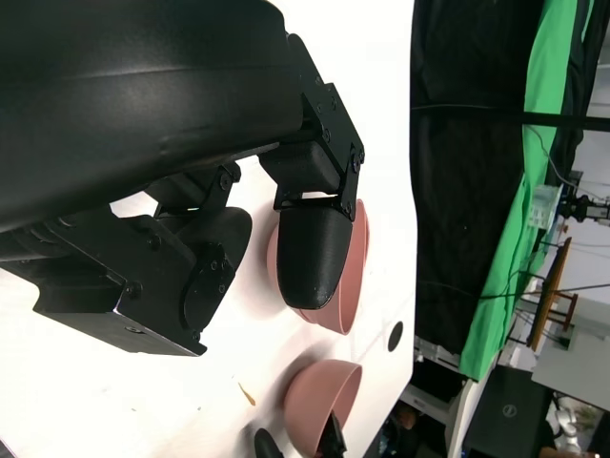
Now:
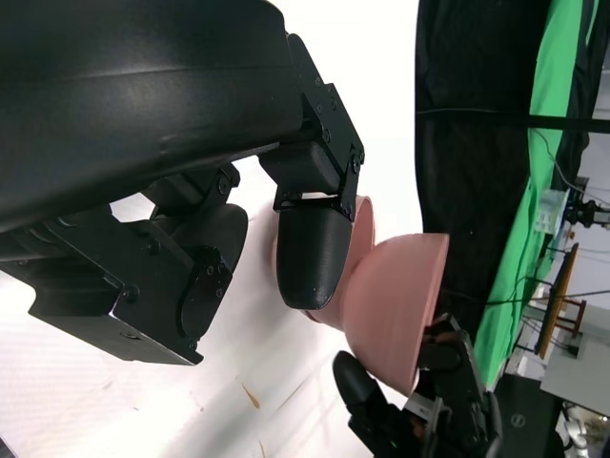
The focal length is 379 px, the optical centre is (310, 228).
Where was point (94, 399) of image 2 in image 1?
[92, 401]
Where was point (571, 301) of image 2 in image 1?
[563, 295]
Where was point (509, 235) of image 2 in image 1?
[503, 230]
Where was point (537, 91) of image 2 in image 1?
[530, 87]
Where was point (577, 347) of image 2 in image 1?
[568, 339]
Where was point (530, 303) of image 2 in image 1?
[523, 297]
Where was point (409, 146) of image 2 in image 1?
[404, 144]
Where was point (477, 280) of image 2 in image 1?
[471, 274]
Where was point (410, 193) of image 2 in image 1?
[404, 190]
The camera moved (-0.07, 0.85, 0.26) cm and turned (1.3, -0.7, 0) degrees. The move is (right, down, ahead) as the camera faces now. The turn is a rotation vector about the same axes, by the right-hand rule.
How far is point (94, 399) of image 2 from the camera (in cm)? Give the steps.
Same point in image 1: (92, 401)
Lens distortion: small
Without the rotation = (92, 401) rotated by (-1.3, 0.7, 0) degrees = (96, 410)
Parallax in y = 410 - 399 = 11 px
Pixels from centre = 410 - 228 = 182 px
Depth = (focal length × move down - pixels from centre × move ahead) / parallax = (379 × 0.85 - 182 × 0.26) / 11 = (322.15 - 47.32) / 11 = 274.83 / 11 = 25.0 cm
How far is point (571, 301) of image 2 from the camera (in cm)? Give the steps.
Same point in image 1: (563, 295)
Lens distortion: small
Without the rotation = (563, 295) rotated by (-1.3, 0.7, 0) degrees = (571, 305)
Parallax in y = 305 - 301 = 4 px, too small to triangulate
Depth by eye ≈ 119.5 cm
